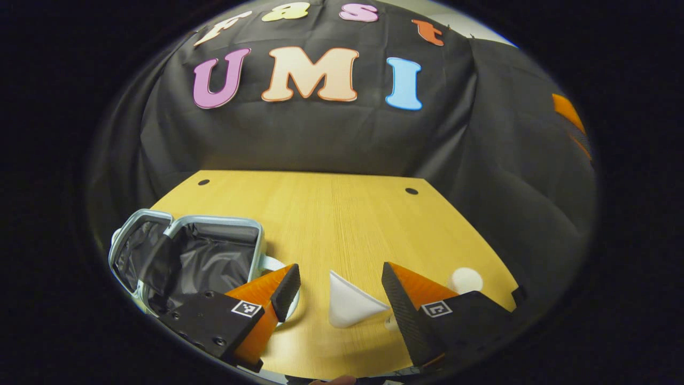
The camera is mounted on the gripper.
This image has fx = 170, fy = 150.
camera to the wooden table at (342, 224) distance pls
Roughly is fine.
43 centimeters
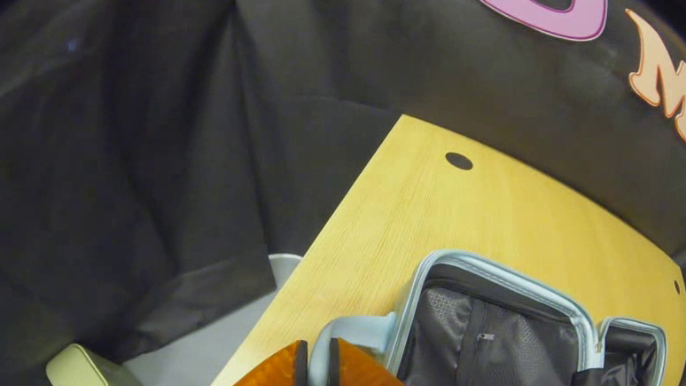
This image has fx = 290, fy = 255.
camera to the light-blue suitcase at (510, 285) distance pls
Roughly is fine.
19 centimeters
